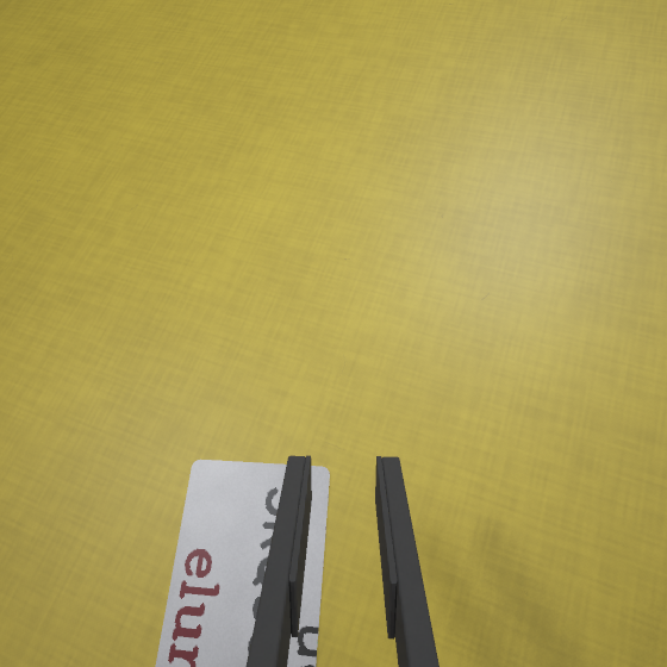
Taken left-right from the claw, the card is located 38 millimetres left.
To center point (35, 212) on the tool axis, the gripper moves 160 millimetres left and 50 millimetres up.
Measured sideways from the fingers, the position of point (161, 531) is 67 millimetres left.
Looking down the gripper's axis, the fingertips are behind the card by 39 millimetres.
